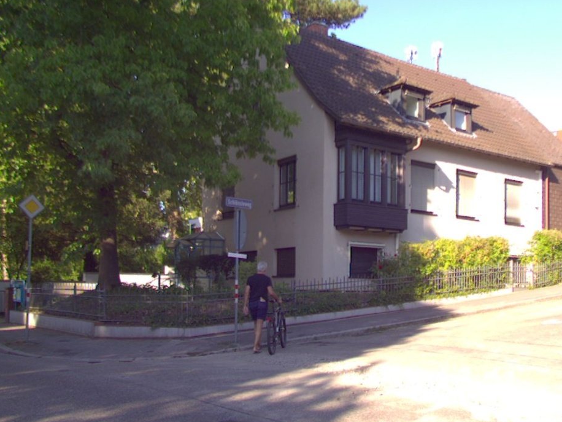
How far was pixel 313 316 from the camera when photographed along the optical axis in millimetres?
16314

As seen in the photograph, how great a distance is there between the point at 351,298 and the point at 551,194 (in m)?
14.3

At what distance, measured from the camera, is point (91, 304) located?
1864 cm

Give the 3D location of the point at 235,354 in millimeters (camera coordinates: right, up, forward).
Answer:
(-866, -2712, 11782)

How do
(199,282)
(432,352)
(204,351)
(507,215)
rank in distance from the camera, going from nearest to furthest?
(432,352)
(204,351)
(199,282)
(507,215)

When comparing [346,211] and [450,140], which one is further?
[450,140]

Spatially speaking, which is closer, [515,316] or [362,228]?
[515,316]

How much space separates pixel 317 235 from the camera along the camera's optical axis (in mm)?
20515

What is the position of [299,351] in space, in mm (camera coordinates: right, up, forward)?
(373, -2613, 11604)

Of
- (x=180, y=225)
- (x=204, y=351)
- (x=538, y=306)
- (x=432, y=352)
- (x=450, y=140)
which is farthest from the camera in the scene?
(x=180, y=225)

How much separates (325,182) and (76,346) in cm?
990

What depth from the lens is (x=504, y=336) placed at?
11816 mm

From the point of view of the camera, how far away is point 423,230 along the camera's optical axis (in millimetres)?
22939

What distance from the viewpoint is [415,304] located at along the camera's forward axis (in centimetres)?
1858

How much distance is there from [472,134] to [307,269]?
987cm

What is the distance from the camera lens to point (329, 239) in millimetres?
20434

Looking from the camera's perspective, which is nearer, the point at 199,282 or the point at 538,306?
the point at 538,306

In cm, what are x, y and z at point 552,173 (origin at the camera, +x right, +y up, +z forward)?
(1258, 168, 2798)

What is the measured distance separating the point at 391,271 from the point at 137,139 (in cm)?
888

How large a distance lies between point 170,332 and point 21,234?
15188mm

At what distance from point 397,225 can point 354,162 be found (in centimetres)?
262

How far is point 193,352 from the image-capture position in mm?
12594

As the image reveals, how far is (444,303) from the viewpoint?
19.3 m
